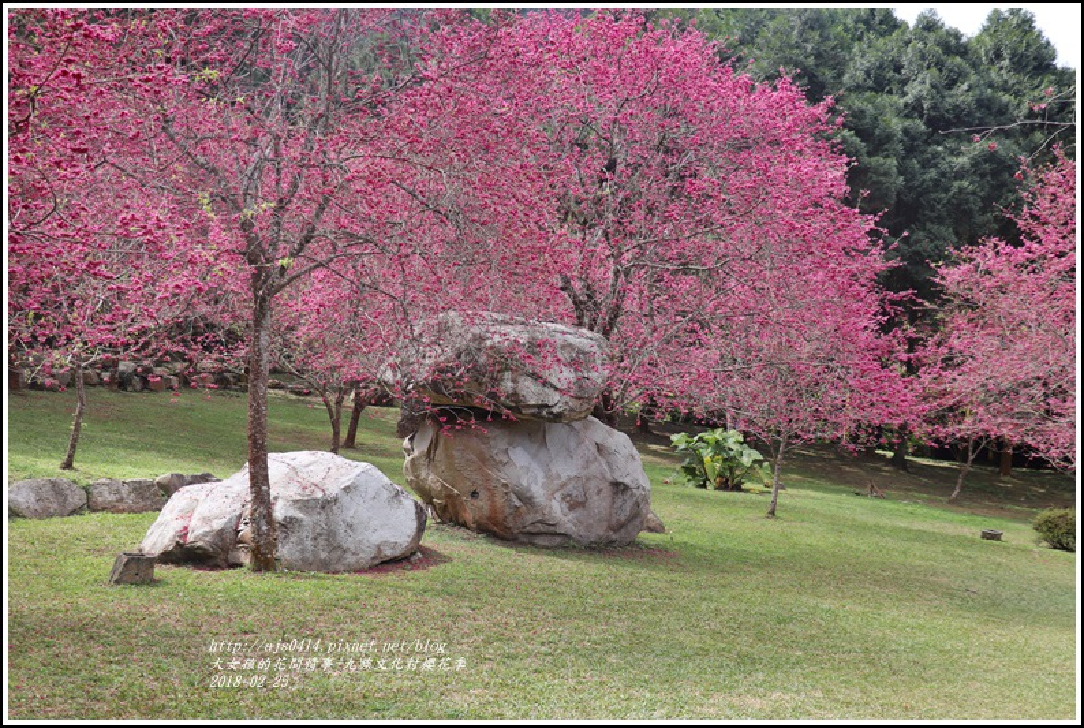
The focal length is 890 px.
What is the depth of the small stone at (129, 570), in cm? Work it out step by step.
Endpoints: (111, 568), (155, 568)
Actual span ≈ 35.4 cm
Apparent span = 155 − 111 = 44 px
Depth = focal length × actual span / apparent span = 890 × 35.4 / 44 = 716.0 cm
